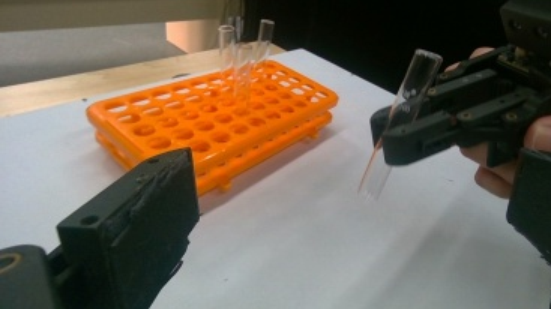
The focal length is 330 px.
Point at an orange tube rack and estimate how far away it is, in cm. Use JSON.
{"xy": [183, 113], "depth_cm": 31.0}
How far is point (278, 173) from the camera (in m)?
0.34
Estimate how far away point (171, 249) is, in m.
0.08
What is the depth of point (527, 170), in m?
0.08
